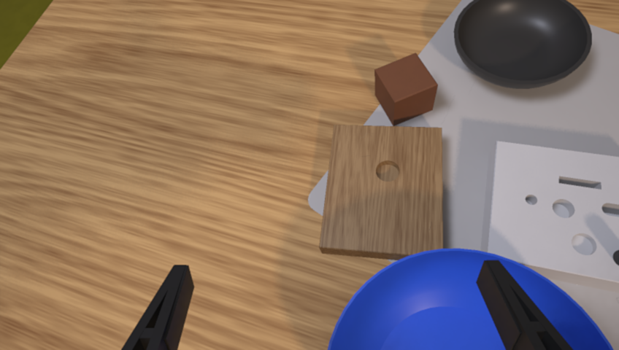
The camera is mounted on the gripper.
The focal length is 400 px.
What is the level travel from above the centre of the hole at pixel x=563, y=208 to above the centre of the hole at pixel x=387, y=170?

Approximately 10 centimeters.

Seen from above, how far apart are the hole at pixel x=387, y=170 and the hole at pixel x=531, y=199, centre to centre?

Approximately 9 centimeters.

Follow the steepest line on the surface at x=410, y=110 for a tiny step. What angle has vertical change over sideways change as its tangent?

Approximately 90 degrees.

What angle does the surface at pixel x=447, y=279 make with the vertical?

Approximately 41 degrees.

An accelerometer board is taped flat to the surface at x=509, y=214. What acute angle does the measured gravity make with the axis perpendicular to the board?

Approximately 0 degrees.

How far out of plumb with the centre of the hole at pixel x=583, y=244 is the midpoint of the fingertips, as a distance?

Approximately 13 centimeters.

